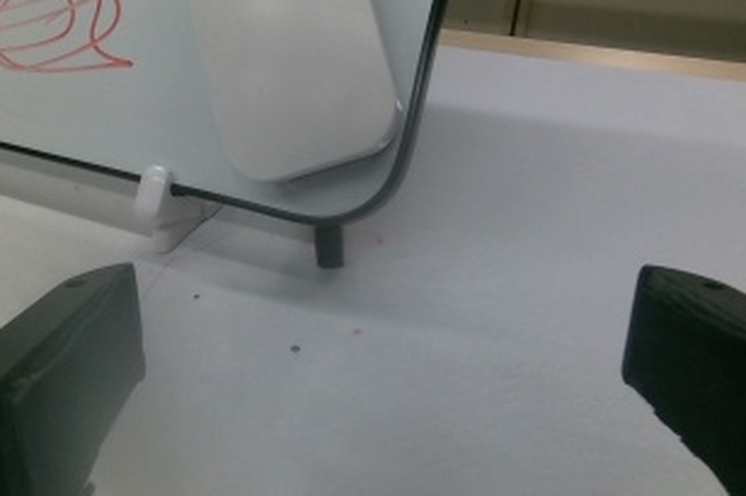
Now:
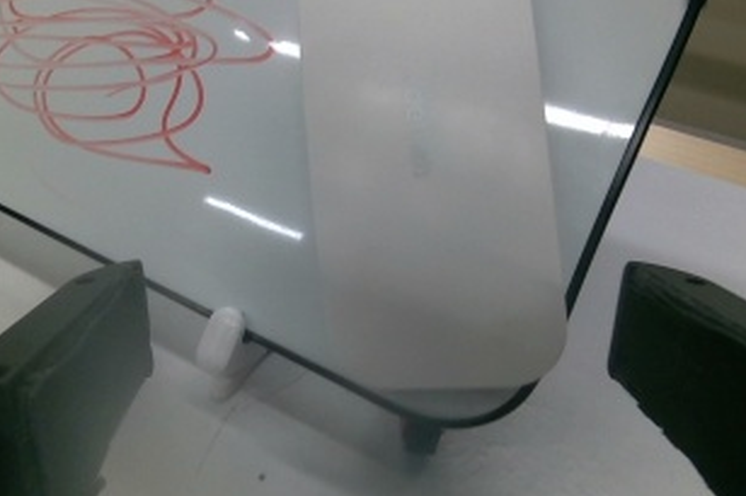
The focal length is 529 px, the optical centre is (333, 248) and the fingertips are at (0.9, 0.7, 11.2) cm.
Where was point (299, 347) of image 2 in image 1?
[214, 187]
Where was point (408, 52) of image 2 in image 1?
out of view
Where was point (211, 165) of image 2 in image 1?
[132, 59]
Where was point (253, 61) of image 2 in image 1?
out of view
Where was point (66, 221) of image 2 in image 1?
[22, 134]
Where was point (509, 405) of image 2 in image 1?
[383, 189]
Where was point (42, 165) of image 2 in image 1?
out of view
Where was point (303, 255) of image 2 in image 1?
[203, 108]
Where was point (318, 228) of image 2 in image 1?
[209, 84]
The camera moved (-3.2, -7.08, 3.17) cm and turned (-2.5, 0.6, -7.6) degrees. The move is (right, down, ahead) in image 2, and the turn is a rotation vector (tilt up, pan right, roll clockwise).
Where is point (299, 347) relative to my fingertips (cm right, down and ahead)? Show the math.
In image 1: (214, 187)
Lens distortion: small
With the camera's turn undone = (214, 187) rotated by (2.5, -0.6, 7.6) degrees = (218, 148)
Parallax in y = 148 - 347 = -199 px
Pixels from centre = 148 - 248 = -100 px
Depth = (focal length × move down - pixels from centre × move ahead) / parallax = (529 × (-7.08) - (-100) × 3.17) / (-199) = (-3745.32 - (-317)) / (-199) = -3428.32 / (-199) = 17.2 cm
Right of the camera = (x - centre x) × depth / focal length = (299 - 333) × 17.2 / 529 = -1.1 cm
Down from the camera = (y - centre y) × depth / focal length = (347 - 248) × 17.2 / 529 = 3.2 cm
Offset = (right, down, depth) - fingertips = (-1.1, 3.2, 17.2) - (0.9, 0.7, 11.2) = (-2.0, 2.5, 6.0) cm
If I closed now, would that point be between the fingertips? no
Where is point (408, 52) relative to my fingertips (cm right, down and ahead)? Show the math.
In image 1: out of view, so can't triangulate
Depth by eye ≈ 13.9 cm
Right of the camera = (x - centre x) × depth / focal length = (408 - 333) × 13.9 / 529 = 2.0 cm
Down from the camera = (y - centre y) × depth / focal length = (52 - 248) × 13.9 / 529 = -5.2 cm
Offset = (right, down, depth) - fingertips = (2.0, -5.2, 13.9) - (0.9, 0.7, 11.2) = (1.1, -5.9, 2.7) cm
If I closed now, would that point be between the fingertips? no
